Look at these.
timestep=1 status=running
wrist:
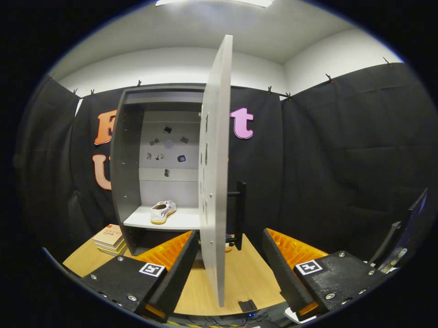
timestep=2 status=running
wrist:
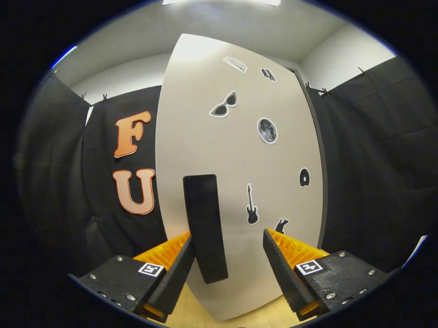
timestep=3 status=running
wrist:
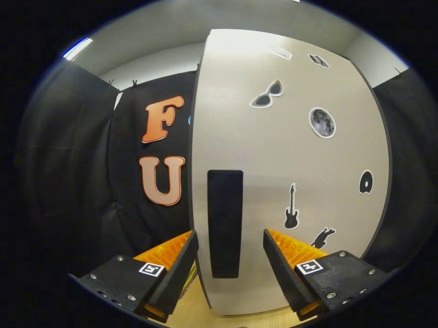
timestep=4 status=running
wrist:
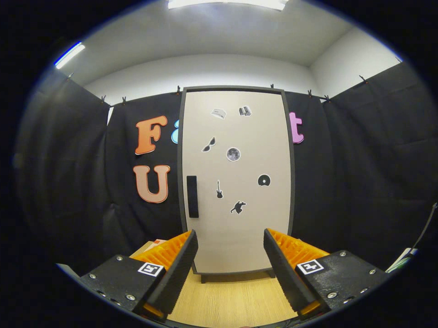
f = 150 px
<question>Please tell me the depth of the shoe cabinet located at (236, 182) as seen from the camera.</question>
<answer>approximately 45.3cm</answer>
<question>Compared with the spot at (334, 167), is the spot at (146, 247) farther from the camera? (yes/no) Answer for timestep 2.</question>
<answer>no</answer>
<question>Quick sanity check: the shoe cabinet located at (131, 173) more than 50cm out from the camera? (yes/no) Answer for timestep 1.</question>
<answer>yes</answer>
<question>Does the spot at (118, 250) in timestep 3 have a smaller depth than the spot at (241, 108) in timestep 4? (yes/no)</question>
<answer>no</answer>
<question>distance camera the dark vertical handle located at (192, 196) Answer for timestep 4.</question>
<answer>approximately 44.5cm</answer>
